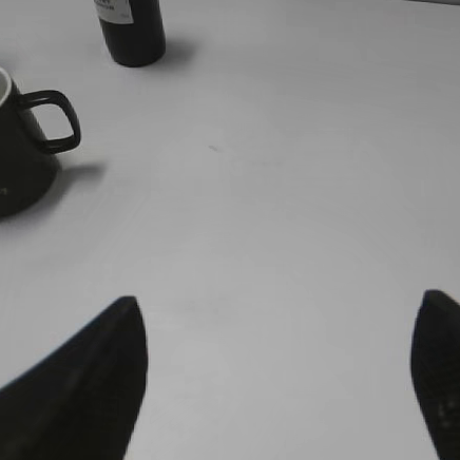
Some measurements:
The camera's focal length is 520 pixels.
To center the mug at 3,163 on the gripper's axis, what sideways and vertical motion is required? left: 19.0 centimetres / down: 3.6 centimetres
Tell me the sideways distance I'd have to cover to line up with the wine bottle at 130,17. left: 13.3 centimetres
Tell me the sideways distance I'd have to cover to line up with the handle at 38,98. left: 17.2 centimetres
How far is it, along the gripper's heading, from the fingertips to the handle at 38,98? approximately 28.9 centimetres
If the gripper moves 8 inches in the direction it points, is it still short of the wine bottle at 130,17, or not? yes
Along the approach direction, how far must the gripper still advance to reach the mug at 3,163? approximately 25.6 centimetres
